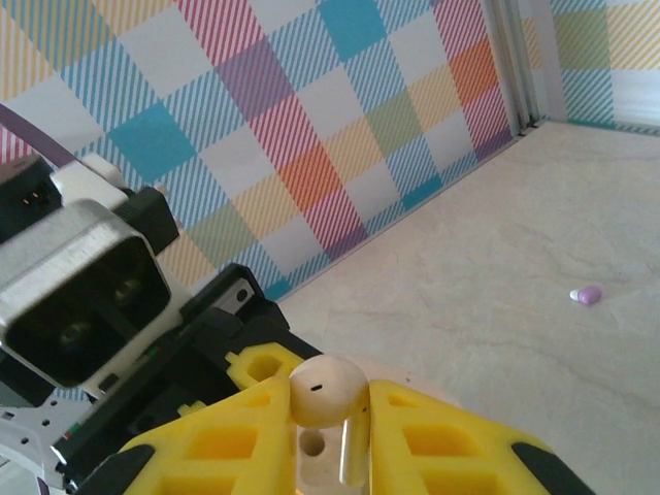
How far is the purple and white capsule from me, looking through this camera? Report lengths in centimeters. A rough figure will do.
40 centimeters.
